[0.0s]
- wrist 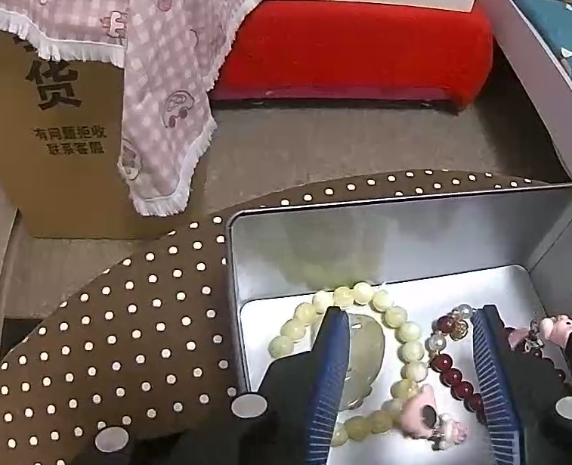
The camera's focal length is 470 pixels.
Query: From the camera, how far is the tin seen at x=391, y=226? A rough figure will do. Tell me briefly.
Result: 17 cm from the camera.
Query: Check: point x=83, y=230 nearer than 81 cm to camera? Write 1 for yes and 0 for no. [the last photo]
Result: 0
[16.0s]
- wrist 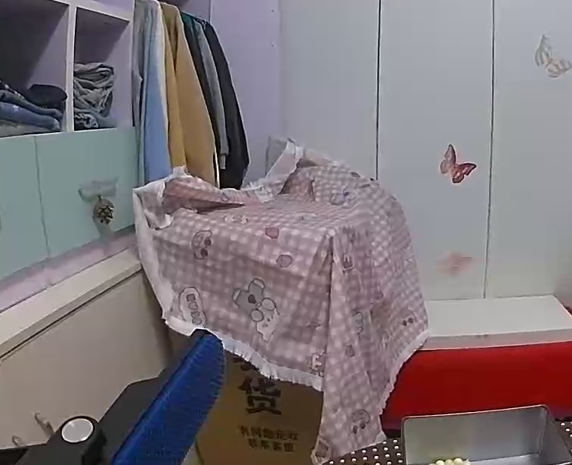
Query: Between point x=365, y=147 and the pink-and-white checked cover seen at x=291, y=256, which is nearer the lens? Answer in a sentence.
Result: The pink-and-white checked cover seen at x=291, y=256 is in front.
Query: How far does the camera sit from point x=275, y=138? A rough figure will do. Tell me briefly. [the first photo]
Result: Looks like 125 cm.
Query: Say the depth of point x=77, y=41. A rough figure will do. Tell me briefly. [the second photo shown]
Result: Approximately 112 cm.
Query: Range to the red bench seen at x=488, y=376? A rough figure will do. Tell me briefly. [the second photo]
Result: Around 131 cm.
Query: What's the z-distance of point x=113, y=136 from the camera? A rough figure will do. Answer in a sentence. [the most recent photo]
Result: The camera is 107 cm from point x=113, y=136.
